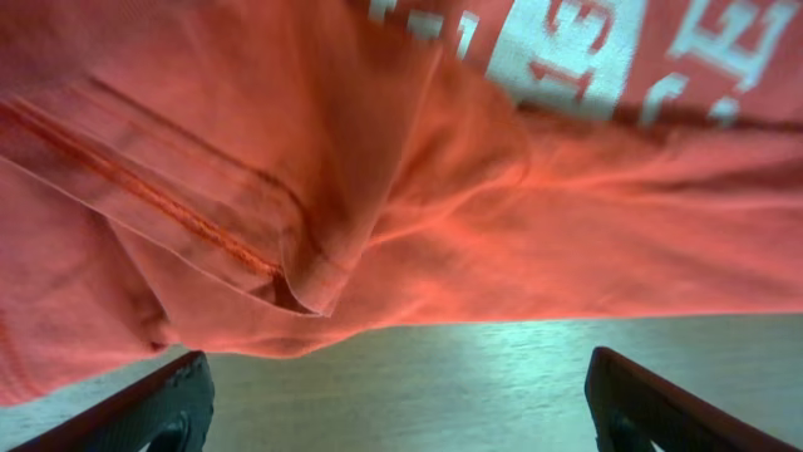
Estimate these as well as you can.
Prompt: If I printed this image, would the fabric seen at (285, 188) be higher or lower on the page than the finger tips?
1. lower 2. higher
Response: 2.

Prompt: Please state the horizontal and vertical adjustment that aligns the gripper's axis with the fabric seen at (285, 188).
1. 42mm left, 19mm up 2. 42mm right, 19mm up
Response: 1.

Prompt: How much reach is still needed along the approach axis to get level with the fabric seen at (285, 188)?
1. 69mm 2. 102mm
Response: 1.

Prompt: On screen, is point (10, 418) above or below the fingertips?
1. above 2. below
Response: 2.

